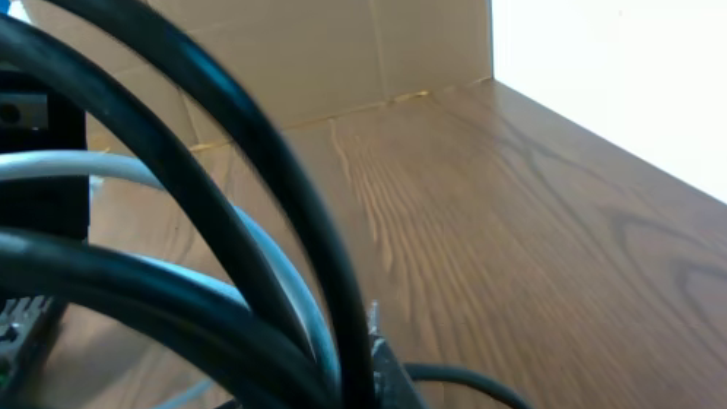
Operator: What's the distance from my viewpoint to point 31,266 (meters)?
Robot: About 0.06 m.
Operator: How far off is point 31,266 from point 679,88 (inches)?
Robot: About 24 in.
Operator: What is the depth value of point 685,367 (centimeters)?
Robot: About 36 cm.
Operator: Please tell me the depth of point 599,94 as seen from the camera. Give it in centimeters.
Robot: About 66 cm.
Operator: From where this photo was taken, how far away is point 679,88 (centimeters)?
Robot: About 53 cm.
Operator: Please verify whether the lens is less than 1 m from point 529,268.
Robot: Yes.
